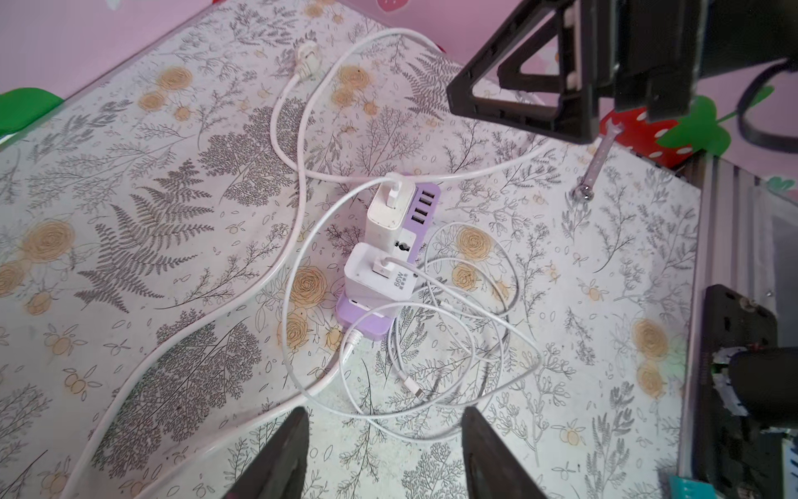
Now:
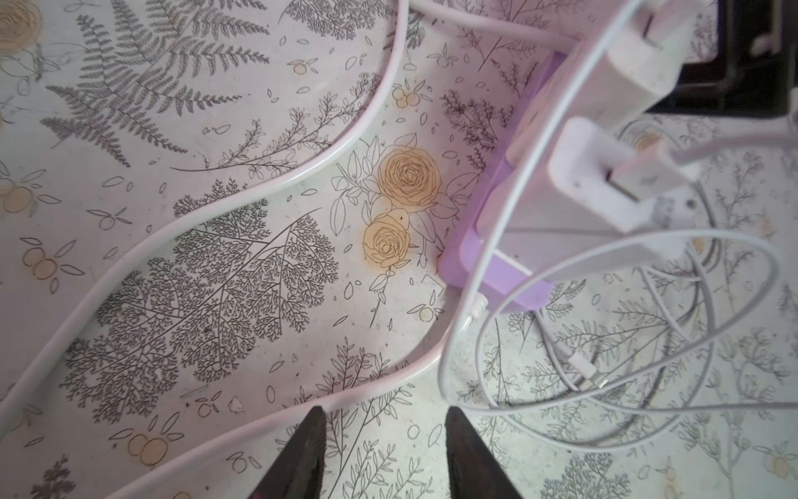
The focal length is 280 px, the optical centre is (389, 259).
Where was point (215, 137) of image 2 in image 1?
[181, 284]
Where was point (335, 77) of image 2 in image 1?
[256, 231]
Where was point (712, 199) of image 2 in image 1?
[513, 261]
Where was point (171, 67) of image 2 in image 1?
[153, 245]
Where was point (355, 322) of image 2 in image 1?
[273, 387]
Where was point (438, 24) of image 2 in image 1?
[322, 183]
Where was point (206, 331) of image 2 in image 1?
[178, 408]
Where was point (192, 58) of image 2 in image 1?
[166, 237]
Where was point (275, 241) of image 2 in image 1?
[220, 343]
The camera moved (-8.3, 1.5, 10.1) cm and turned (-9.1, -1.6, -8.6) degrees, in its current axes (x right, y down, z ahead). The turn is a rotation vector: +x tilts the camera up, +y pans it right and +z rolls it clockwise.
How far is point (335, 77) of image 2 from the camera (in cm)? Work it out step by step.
In image 1: (256, 231)
Lens distortion: small, but non-square pixels can throw off triangulation
Depth by eye ≈ 17.2 cm
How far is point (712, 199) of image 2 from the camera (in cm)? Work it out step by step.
In image 1: (513, 261)
Lens distortion: small
Without the rotation = (513, 261) rotated by (9.1, 1.6, 8.6) degrees = (525, 236)
Disparity in x = 525 - 712 = -187 px
Pixels from centre = 525 - 389 = 136 px
Depth = (focal length * move right - pixels from centre * move ahead) / disparity = (280 * (-8.3) - 136 * 10.1) / (-187) = (-2324 - 1373.6) / (-187) = -3697.6 / (-187) = 19.8 cm
